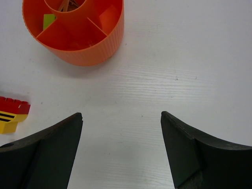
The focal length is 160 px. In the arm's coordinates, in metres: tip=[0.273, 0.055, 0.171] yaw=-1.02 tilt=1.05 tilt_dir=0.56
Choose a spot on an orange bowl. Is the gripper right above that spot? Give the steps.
Orange bowl: pixel (99, 55)
Spot straight below the gripper: (126, 119)
Gap right in the image ≈ -0.039 m
Gap up in the image ≈ 0.100 m
Image right, in the arm's axes = (cos(yaw), sin(yaw)) = (cos(-1.02), sin(-1.02)) = (0.523, -0.852)
Image up, in the arm's axes = (-sin(yaw), cos(yaw)) = (0.852, 0.523)
Move = gap right · image right + gap up · image up = -0.039 · (0.523, -0.852) + 0.100 · (0.852, 0.523) = (0.065, 0.086) m
New position = tip + move = (0.273, 0.055) + (0.065, 0.086) = (0.338, 0.141) m
Distance to move = √(0.065² + 0.086²) = 0.108 m
Lined up (within 0.02 m)? 0.108 ≥ 0.02, so no
